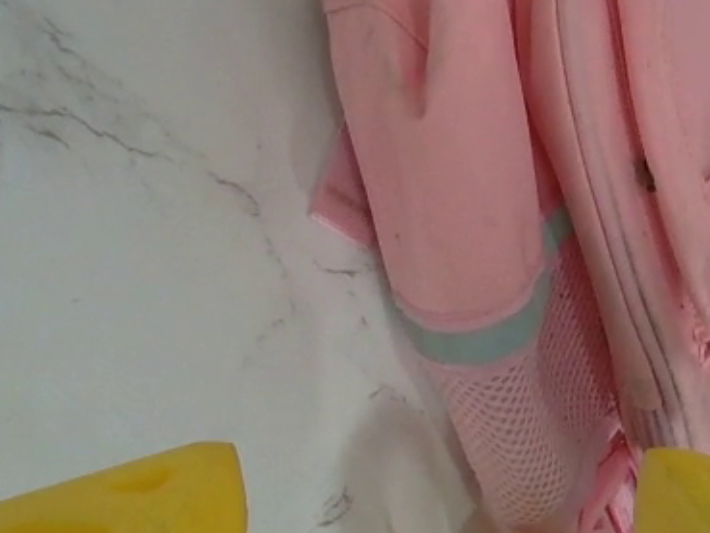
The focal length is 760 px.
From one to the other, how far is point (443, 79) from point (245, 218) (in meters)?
0.07

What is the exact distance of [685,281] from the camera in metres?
0.21

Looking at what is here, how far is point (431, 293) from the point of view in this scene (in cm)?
20.0

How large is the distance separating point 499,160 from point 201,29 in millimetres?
90

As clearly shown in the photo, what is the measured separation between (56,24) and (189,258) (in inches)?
2.55

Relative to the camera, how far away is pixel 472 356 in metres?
0.20

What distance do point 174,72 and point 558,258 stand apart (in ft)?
0.38

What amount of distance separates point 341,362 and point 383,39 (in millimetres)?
97

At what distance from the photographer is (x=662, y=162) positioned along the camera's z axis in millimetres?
196

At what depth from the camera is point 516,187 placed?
0.609 feet

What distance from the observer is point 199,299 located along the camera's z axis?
204mm

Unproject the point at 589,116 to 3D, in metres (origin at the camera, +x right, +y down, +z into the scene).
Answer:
(0.060, -0.038, 0.185)

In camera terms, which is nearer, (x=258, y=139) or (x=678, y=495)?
(x=678, y=495)

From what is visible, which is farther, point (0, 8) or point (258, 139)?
point (258, 139)

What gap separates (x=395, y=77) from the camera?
188 mm

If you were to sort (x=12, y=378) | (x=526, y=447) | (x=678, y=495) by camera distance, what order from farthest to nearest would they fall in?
(x=526, y=447)
(x=12, y=378)
(x=678, y=495)

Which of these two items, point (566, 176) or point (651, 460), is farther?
point (566, 176)

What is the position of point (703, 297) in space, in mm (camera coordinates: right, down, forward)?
(100, 9, 206)

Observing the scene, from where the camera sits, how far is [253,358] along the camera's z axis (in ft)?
0.70

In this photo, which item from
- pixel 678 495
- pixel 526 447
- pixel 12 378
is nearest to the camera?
pixel 678 495

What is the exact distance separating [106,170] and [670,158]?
14.6 cm

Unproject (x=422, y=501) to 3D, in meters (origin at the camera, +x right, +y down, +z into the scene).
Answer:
(0.022, 0.077, 0.248)

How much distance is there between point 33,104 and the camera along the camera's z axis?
18.2cm
